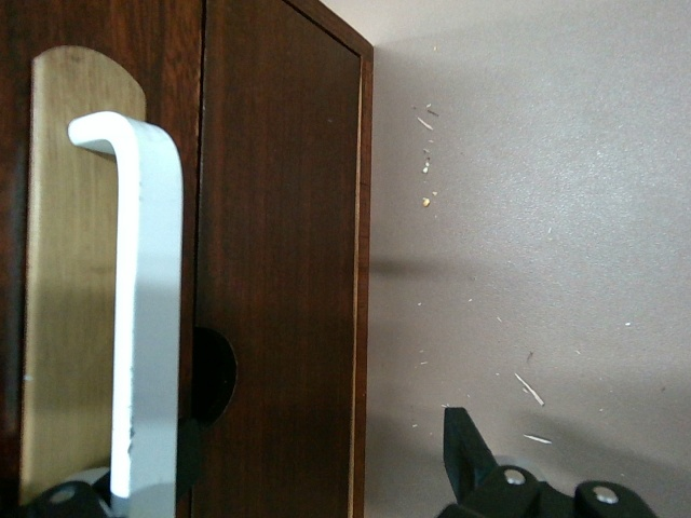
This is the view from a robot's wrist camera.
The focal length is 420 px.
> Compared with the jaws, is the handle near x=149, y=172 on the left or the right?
left
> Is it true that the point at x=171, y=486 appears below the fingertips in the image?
yes
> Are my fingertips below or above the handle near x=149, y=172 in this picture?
below
